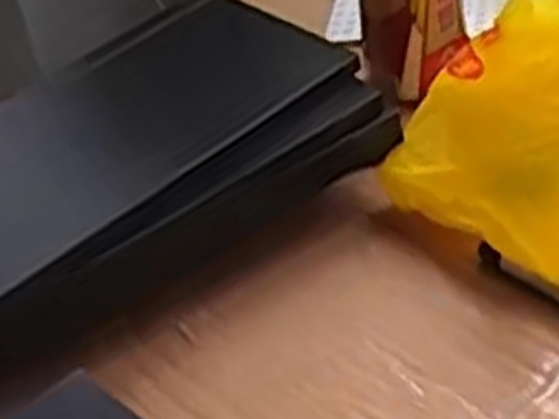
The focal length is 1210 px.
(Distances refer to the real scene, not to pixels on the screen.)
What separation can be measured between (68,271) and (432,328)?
0.195m

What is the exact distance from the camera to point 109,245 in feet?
2.077

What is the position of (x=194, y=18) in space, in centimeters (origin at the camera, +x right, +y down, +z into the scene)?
(-5.3, -11.9, 75.6)

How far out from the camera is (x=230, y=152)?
0.651 metres

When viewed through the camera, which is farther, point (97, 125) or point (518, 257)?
point (97, 125)

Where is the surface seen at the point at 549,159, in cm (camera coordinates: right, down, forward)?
(15.3, -2.8, 67.4)

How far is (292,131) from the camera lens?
676mm

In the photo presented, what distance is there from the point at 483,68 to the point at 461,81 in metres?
0.022

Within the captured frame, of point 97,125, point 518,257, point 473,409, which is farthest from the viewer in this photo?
point 97,125

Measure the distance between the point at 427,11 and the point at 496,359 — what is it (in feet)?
0.829

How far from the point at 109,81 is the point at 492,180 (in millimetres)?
240

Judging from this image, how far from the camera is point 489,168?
2.269ft

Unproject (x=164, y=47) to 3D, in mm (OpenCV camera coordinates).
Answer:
(-70, -99, 746)

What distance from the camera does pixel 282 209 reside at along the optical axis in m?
0.694

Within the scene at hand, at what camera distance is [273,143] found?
26.39 inches

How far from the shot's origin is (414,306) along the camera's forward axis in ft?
2.210

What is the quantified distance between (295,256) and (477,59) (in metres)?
0.158

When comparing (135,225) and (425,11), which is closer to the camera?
(135,225)

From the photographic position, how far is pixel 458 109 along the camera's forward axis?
0.708 m

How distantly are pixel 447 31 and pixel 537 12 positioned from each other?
0.140 metres

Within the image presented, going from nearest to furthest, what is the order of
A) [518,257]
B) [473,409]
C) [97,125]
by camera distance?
[473,409], [518,257], [97,125]

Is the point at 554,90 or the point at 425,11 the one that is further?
the point at 425,11

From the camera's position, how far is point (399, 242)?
0.714 meters
